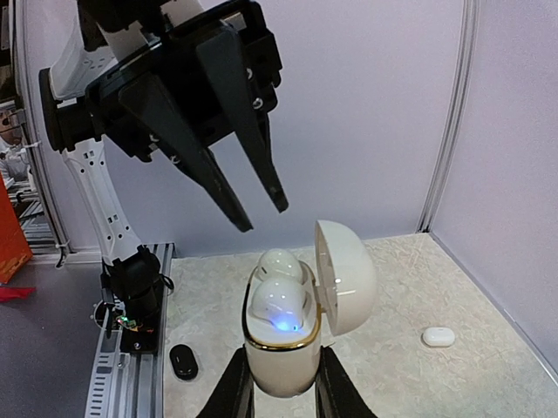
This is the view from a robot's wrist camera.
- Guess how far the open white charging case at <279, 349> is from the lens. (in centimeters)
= 6.8
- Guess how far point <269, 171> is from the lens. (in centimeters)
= 10.9
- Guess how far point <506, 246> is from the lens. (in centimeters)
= 55.4
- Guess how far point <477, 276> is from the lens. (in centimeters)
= 64.8
